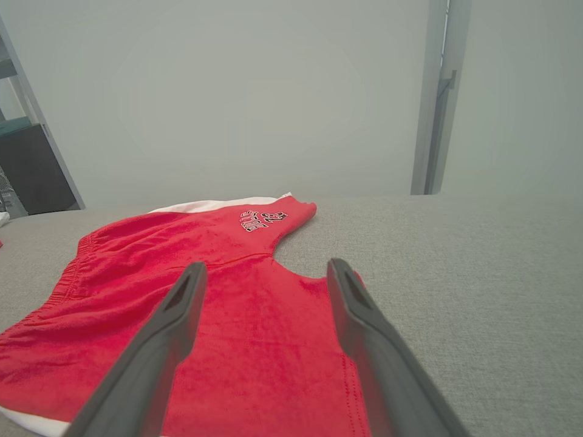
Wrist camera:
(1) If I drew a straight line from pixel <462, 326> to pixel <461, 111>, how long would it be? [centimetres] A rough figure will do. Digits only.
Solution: 56
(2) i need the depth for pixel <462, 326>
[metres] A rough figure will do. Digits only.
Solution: 0.22
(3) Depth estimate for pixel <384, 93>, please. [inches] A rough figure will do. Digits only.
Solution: 25
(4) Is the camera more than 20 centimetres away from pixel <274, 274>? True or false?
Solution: True
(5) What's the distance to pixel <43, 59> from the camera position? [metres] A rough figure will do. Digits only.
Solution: 0.68
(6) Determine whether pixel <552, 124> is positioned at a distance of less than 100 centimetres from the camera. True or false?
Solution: True
